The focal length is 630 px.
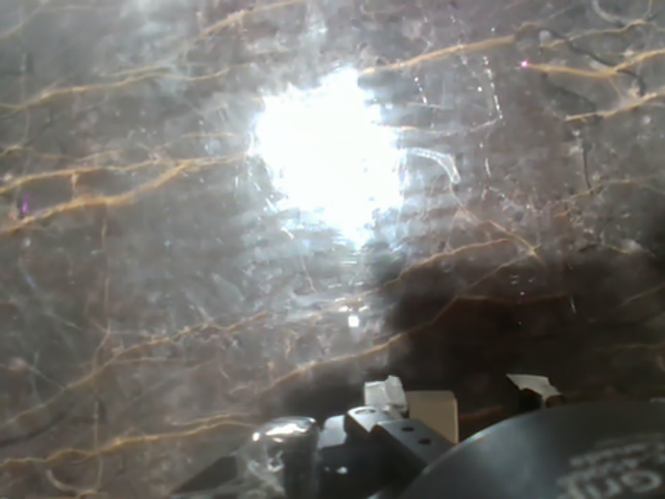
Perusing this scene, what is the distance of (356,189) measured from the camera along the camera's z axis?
10.13 inches

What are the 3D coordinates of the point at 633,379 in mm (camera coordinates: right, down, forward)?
(123, 53, 255)

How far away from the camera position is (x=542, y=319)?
25.5 centimetres

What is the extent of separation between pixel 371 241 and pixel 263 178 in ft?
0.170

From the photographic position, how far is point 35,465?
0.877 ft

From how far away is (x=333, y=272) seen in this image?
0.259 meters

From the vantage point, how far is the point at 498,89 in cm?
25.3

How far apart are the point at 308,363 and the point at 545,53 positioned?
0.521ft

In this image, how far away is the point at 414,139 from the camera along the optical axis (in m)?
0.256

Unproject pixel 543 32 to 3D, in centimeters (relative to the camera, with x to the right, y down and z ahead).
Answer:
(8.5, -8.7, 25.2)

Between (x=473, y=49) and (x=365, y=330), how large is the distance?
123 millimetres

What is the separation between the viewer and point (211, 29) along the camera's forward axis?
0.847 ft

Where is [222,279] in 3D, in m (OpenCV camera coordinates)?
(-0.046, 0.012, 0.261)

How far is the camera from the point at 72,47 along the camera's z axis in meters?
0.261

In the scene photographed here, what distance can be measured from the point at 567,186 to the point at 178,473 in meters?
0.200

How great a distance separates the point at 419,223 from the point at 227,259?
8.0cm

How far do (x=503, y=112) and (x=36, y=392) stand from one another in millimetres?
225

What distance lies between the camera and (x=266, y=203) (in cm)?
25.9
